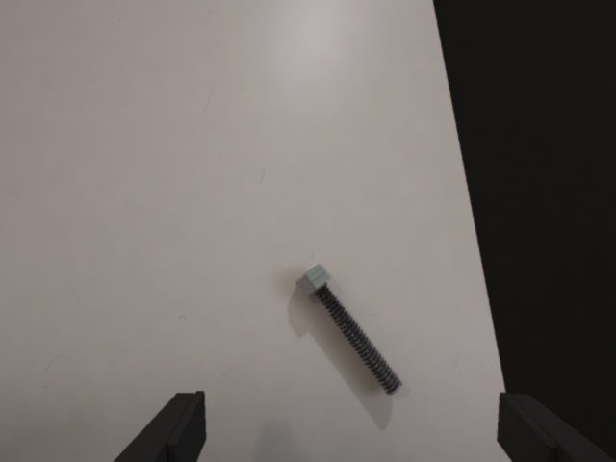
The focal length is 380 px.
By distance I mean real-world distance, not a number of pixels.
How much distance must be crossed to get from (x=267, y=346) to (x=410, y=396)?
0.063 metres

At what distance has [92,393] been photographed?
130 millimetres

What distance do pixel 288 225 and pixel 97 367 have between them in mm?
89

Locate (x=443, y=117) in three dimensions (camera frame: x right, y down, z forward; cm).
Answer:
(7.7, -6.5, 21.9)

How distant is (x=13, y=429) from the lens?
0.398 ft

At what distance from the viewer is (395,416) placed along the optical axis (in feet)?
0.504

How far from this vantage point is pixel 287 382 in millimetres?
147

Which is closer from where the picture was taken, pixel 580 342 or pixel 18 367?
pixel 18 367

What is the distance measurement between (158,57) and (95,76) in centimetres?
3.0

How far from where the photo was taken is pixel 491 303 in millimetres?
624

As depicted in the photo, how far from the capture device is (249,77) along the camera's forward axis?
0.633ft

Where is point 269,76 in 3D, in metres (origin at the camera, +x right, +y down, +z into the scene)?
(-0.020, -0.079, 0.196)

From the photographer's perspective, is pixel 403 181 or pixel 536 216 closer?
pixel 403 181

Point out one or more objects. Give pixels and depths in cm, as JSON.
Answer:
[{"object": "bolt", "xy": [348, 327], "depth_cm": 15.2}]

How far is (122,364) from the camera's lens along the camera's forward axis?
135mm

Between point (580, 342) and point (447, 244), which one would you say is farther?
point (580, 342)

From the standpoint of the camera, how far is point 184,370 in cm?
14.0

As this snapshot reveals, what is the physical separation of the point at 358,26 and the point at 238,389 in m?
0.206
